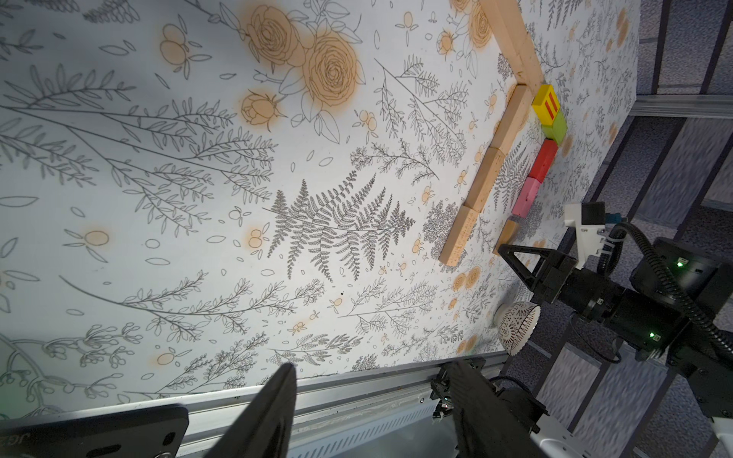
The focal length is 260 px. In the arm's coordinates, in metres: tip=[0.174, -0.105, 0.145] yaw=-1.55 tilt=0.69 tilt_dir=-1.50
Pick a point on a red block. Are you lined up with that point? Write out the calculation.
Red block: pixel (543, 160)
Where the gripper would land, going straight down: (257, 240)
Error right in the picture ~ 0.438 m
Error up in the picture ~ 0.003 m
Picture right, in the arm's axes = (cos(yaw), sin(yaw)) = (cos(-1.55), sin(-1.55)) = (0.021, -1.000)
Picture up, in the arm's axes = (-sin(yaw), cos(yaw)) = (1.000, 0.021)
Move = error right * picture right + error up * picture up = 0.438 * (0.021, -1.000) + 0.003 * (1.000, 0.021) = (0.012, -0.438) m
Goal = tip + move = (0.174, -0.105) + (0.012, -0.438) = (0.186, -0.543) m
Length of the move = sqrt(0.012**2 + (-0.438)**2) = 0.438 m
Lined up (within 0.02 m)? 0.438 >= 0.02, so no
